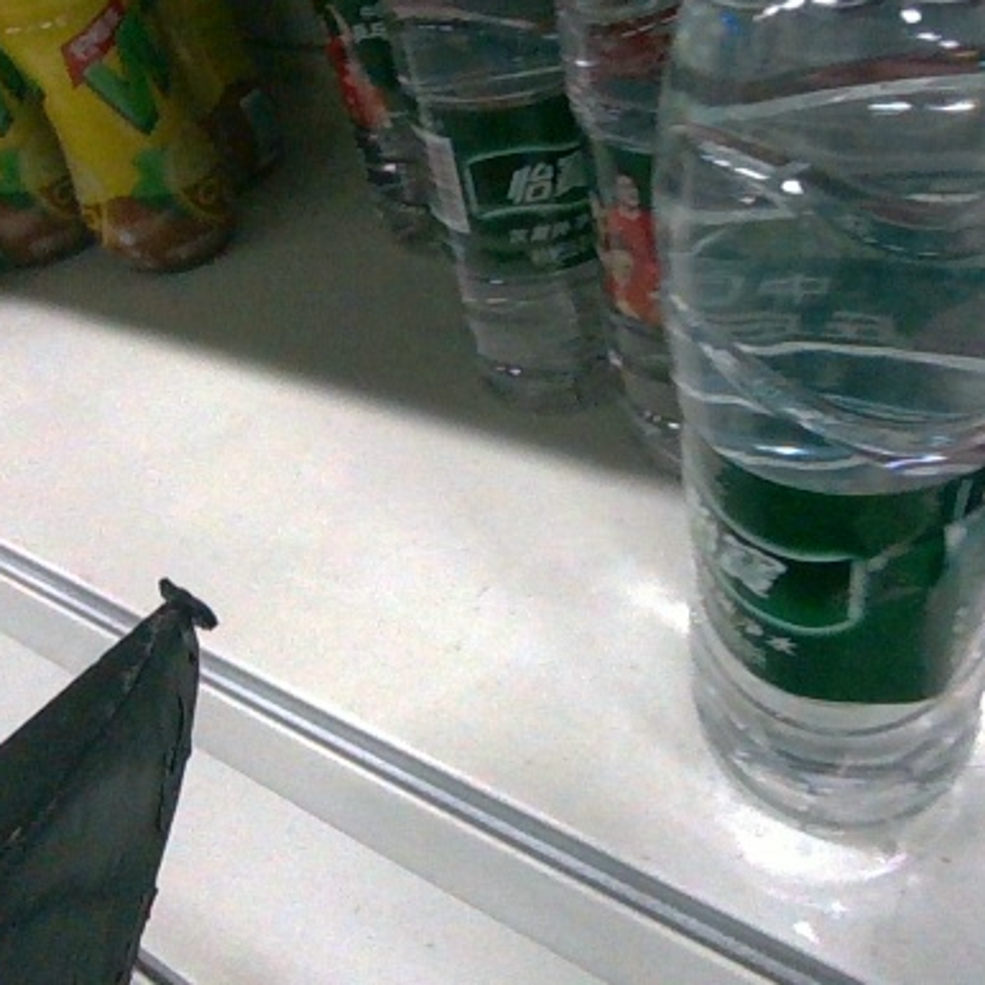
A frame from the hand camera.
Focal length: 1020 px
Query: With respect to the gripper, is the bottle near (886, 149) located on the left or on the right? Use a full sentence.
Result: From the hand's current position, the bottle near (886, 149) is to the right.
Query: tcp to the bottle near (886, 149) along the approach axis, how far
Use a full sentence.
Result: In the gripper's forward direction, the gap from the tips to the bottle near (886, 149) measures 46mm.
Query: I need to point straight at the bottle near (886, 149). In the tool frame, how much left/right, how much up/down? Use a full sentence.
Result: Aligning the claw with the bottle near (886, 149) in the end effector's frame takes 36mm right and 34mm up.
